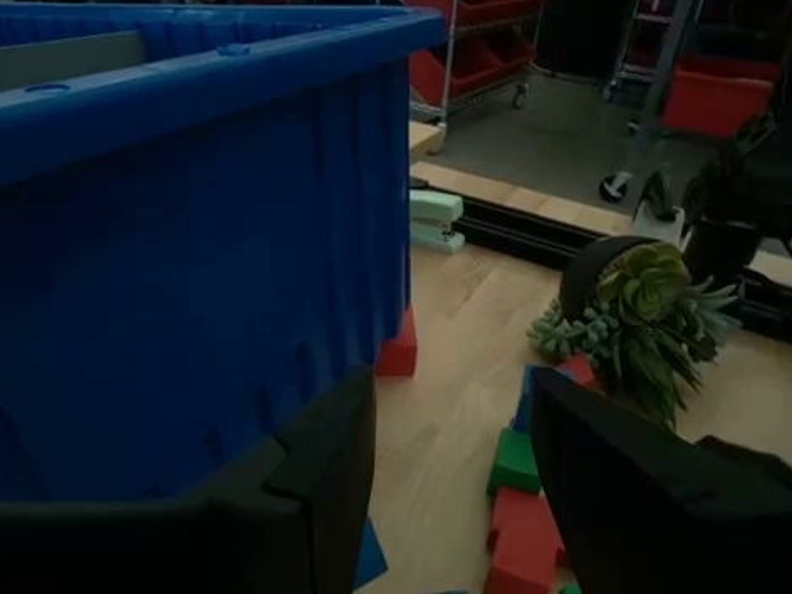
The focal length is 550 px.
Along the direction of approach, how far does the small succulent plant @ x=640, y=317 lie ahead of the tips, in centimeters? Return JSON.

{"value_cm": 26.2}

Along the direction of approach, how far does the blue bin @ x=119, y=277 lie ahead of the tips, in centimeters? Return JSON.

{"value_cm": 5.4}

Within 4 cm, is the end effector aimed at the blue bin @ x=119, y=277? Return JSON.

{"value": false}

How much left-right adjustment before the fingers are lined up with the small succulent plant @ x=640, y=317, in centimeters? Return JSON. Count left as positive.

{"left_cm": -15.4}

